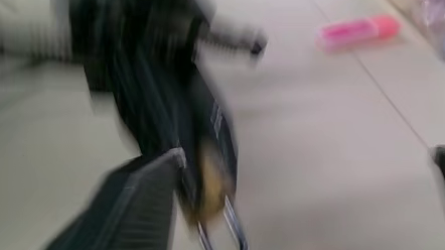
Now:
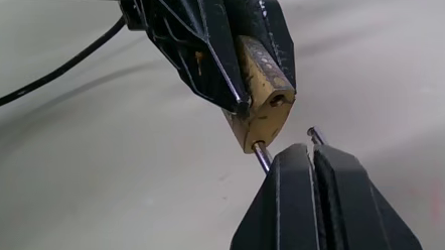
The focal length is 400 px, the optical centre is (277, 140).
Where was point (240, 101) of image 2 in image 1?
moved
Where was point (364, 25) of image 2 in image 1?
[293, 99]
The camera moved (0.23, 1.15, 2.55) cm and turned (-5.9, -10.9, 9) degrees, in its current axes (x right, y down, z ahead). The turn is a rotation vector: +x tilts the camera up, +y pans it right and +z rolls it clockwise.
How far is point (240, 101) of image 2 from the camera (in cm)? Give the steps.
Same point in image 1: it moved, so can't triangulate
Depth by eye ≈ 10.3 cm
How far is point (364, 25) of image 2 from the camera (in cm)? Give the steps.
Same point in image 1: (293, 99)
Lens distortion: small
Corrected for the turn = (293, 99) rotated by (5.9, 10.9, -9) degrees = (361, 47)
Parallax in y = 47 − 25 = 22 px
Pixels from centre = 47 − 140 = -93 px
Depth = (focal length × move down − pixels from centre × move ahead) / parallax = (400 × 1.15 − (-93) × 2.55) / 22 = (460 − (-237.15)) / 22 = 697.15 / 22 = 31.7 cm
